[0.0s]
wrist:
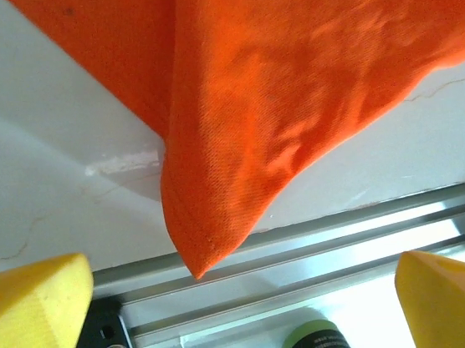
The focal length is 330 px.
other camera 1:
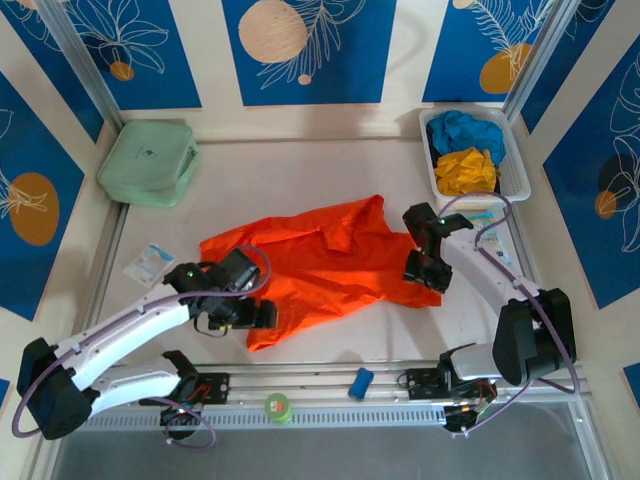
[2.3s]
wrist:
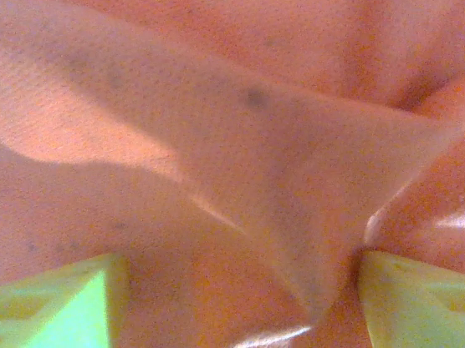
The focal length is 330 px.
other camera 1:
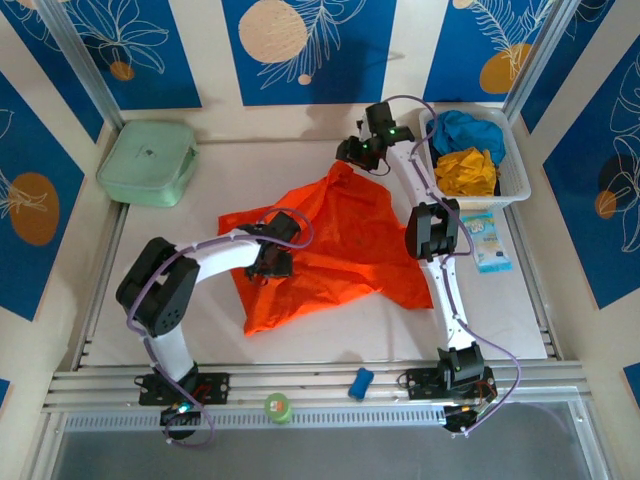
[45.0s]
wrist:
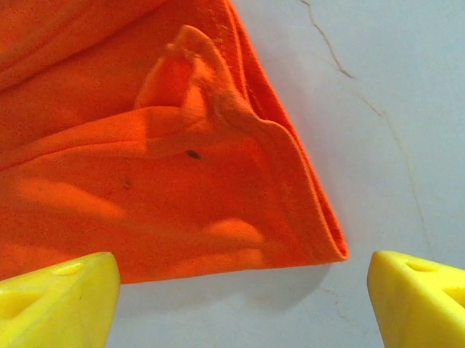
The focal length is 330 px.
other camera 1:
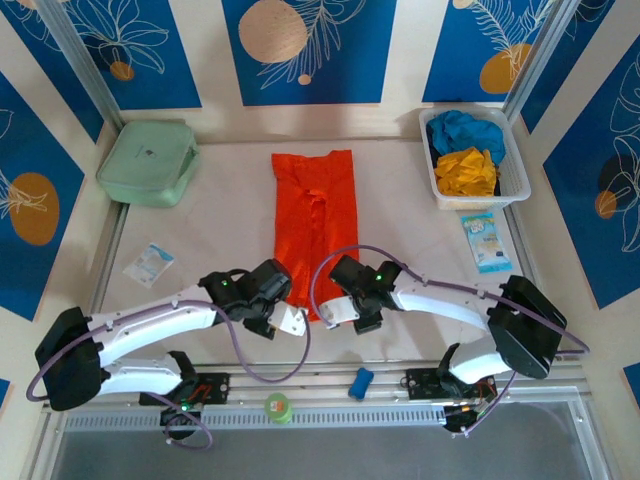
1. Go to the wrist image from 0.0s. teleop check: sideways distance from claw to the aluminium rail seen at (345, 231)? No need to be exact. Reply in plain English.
7 centimetres to the right, approximately.
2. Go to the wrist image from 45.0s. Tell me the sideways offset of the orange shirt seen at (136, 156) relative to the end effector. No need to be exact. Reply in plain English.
I'd say 5 centimetres to the left.
